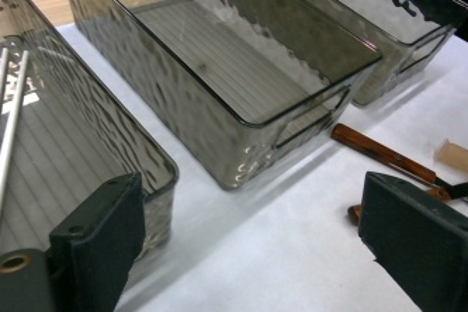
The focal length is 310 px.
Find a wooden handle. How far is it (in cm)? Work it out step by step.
Location: (343, 135)
Endpoints: (333, 129), (435, 180)
Apparent size = √((435 − 333)² + (180 − 129)²) = 114 px
Real size ≈ 9.9 cm
Distance = focal length × real size ÷ apparent size = 310 × 9.9 ÷ 114 = 26.9 cm
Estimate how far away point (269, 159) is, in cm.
23.7
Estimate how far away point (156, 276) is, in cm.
19.2
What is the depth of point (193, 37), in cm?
34.1
